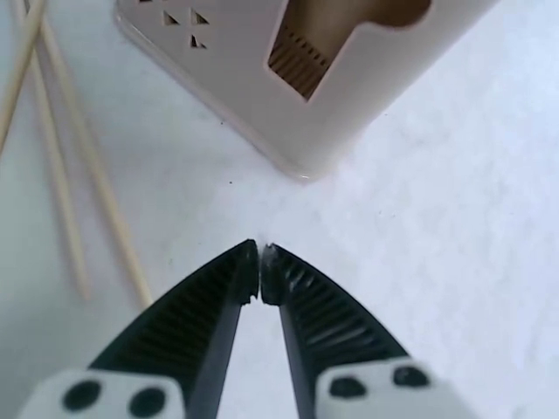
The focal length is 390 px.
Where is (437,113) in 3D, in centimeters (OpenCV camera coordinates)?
(9.6, -6.2, 25.7)

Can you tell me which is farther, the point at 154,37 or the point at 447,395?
the point at 154,37

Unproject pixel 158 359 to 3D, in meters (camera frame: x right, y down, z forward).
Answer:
(-0.028, 0.032, 0.085)

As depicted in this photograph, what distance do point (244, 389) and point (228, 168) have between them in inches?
4.16

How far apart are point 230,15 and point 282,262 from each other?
0.093 m

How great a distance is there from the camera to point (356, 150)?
0.754ft

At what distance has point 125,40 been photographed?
20.8 centimetres

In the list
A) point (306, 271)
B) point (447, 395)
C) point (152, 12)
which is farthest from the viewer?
point (152, 12)

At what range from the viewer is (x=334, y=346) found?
9.0 centimetres

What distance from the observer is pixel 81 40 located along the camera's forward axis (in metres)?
0.202

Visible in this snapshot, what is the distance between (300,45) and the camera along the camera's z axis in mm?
144

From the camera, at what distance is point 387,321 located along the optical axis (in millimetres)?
203

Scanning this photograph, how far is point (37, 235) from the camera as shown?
0.559 ft

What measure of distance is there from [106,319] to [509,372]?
0.208 meters

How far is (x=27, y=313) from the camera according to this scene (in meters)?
0.161

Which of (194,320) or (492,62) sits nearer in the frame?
(194,320)

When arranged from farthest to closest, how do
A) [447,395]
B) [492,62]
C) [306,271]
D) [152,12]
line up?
[492,62] > [152,12] > [306,271] > [447,395]

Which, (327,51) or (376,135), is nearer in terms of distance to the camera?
(327,51)

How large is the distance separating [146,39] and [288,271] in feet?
0.489

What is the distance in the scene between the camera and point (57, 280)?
0.550 ft

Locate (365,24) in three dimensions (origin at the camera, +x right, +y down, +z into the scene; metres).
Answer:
(0.023, -0.056, 0.118)

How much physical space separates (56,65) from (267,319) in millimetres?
162

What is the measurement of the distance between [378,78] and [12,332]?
171 mm
